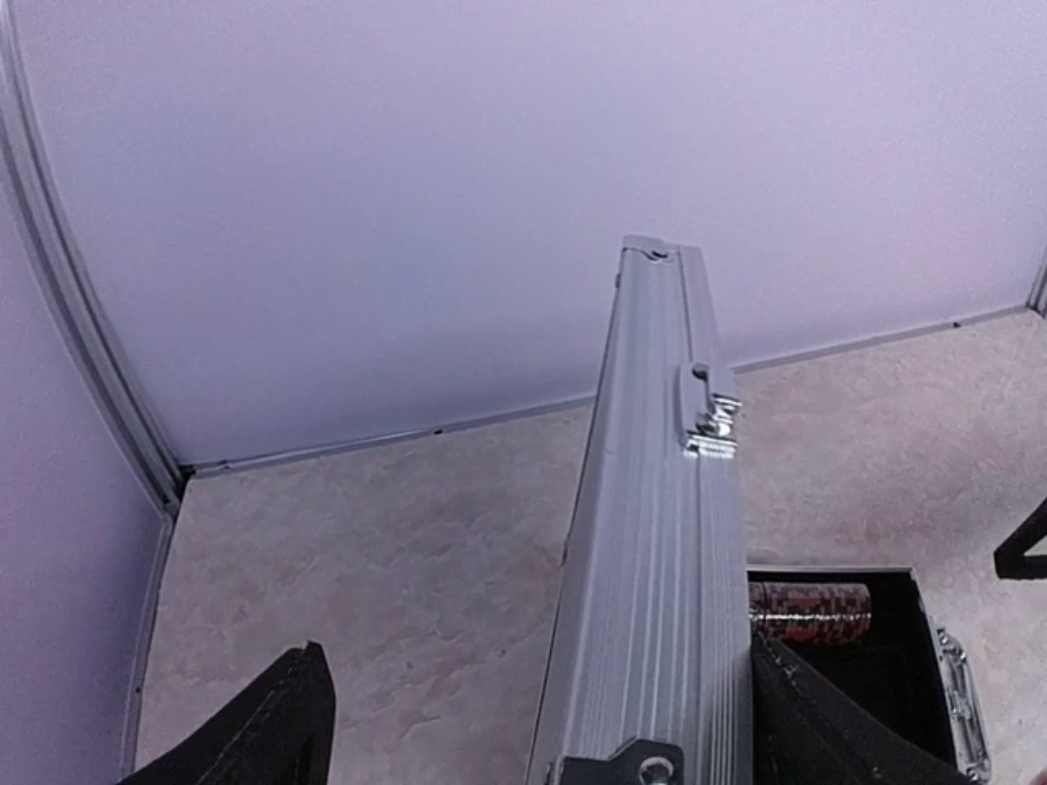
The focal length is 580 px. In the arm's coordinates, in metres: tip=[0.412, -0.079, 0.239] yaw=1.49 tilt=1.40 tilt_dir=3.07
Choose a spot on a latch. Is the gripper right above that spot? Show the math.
Latch: at (710, 404)
Spot straight below the gripper: below the image
Error right in the image ≈ 0.044 m
Error up in the image ≈ 0.058 m
Image right, in the arm's axes = (cos(yaw), sin(yaw)) = (cos(1.49), sin(1.49)) = (0.081, 0.997)
Image up, in the arm's axes = (-sin(yaw), cos(yaw)) = (-0.997, 0.081)
Move = error right × image right + error up × image up = 0.044 × (0.081, 0.997) + 0.058 × (-0.997, 0.081) = (-0.054, 0.049) m
Goal = tip + move = (0.412, -0.079) + (-0.054, 0.049) = (0.358, -0.030) m
Distance to move = √((-0.054)² + 0.049²) = 0.073 m
Lined up (within 0.02 m)? 0.073 ≥ 0.02, so no
